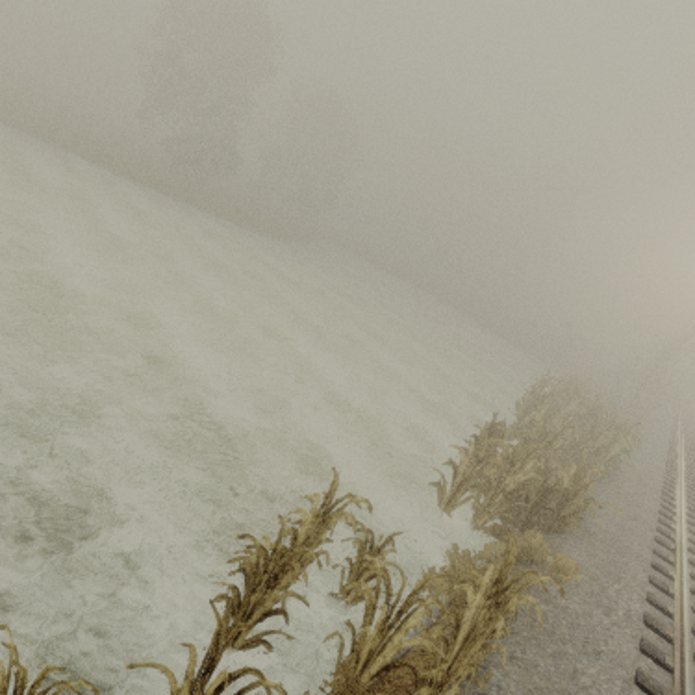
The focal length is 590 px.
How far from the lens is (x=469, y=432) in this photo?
18.0 meters

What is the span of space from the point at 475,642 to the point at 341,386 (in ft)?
34.9

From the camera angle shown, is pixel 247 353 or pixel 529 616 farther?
pixel 247 353

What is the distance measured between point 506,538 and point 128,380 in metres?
7.21

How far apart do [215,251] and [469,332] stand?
2357 centimetres

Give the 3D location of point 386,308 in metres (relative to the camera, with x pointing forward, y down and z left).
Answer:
(34.52, -2.11, -2.00)

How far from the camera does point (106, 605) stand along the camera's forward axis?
522 centimetres

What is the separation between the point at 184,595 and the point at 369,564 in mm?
2167

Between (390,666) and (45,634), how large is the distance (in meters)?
2.96

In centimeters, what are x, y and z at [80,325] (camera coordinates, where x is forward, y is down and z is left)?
(1102, -43, 524)

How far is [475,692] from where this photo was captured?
5.73m

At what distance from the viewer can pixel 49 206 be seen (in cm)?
1853

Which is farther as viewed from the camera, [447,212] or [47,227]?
[447,212]

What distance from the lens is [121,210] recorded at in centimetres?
2368

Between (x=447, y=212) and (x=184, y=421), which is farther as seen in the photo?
(x=447, y=212)

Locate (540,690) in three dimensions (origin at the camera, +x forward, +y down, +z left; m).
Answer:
(6.27, 3.56, -1.96)

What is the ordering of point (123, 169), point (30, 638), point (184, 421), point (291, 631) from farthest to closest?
point (123, 169) > point (184, 421) > point (291, 631) > point (30, 638)

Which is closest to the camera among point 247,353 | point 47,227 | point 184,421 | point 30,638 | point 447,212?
point 30,638

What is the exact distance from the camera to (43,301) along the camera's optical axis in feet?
36.7

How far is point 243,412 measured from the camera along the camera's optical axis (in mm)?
11138

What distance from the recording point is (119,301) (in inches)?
531
